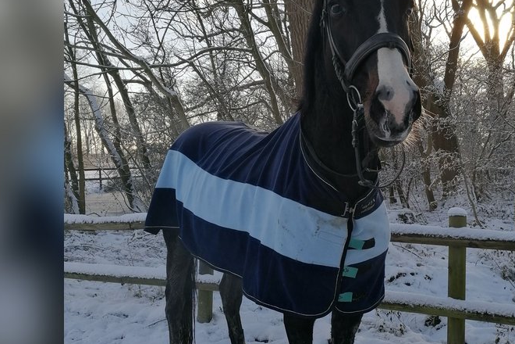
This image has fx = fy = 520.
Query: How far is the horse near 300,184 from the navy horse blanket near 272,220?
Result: 0.17 metres
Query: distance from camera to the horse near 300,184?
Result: 1.98 metres
